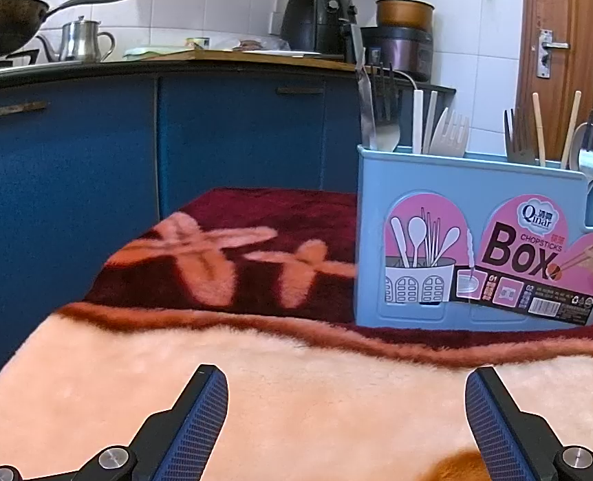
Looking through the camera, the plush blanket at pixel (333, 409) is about 7.4 inches away.
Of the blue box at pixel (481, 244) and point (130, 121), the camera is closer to the blue box at pixel (481, 244).
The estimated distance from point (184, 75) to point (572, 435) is 29.8 inches.
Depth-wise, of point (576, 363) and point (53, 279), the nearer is point (576, 363).
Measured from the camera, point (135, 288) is 12.0 inches away.
